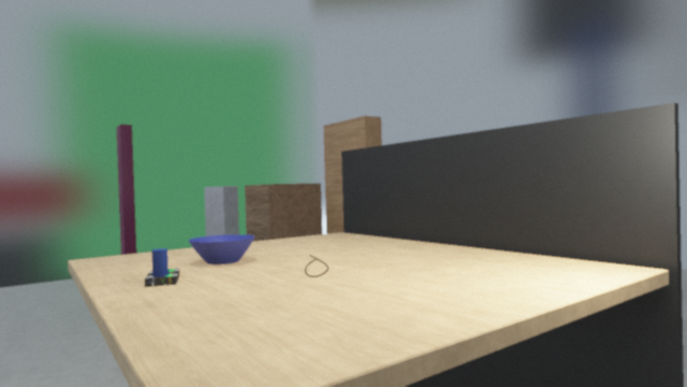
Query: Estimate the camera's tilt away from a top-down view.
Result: about 89°
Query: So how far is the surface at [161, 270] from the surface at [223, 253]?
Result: about 21 centimetres
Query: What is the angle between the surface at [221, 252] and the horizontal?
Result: about 55°
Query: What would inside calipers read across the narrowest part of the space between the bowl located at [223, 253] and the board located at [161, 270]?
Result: about 10 centimetres
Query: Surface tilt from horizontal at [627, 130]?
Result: about 90°
